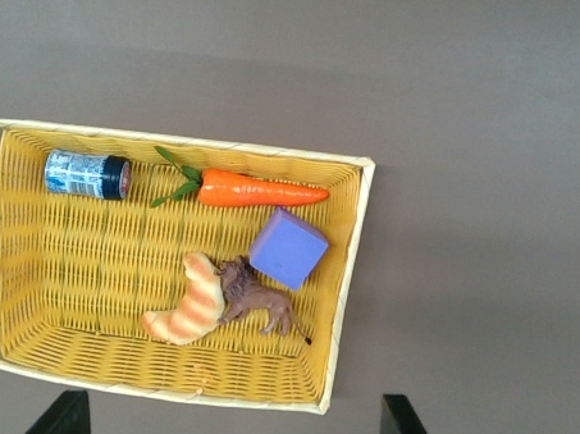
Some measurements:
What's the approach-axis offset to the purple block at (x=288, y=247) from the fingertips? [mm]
approx. 368 mm
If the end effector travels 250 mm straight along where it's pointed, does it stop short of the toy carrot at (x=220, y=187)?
yes
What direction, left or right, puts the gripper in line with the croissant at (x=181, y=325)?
left
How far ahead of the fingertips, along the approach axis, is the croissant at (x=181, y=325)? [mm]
approx. 401 mm
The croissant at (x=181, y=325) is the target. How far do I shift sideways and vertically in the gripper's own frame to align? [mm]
left 92 mm and down 104 mm
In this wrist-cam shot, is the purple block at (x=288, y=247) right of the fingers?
yes
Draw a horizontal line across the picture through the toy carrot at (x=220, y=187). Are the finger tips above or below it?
below
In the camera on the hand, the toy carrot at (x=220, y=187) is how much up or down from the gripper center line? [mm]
up 56 mm
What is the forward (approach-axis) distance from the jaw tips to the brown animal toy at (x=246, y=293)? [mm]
approx. 403 mm
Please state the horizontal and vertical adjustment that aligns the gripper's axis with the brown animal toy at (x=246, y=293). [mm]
left 16 mm and down 67 mm
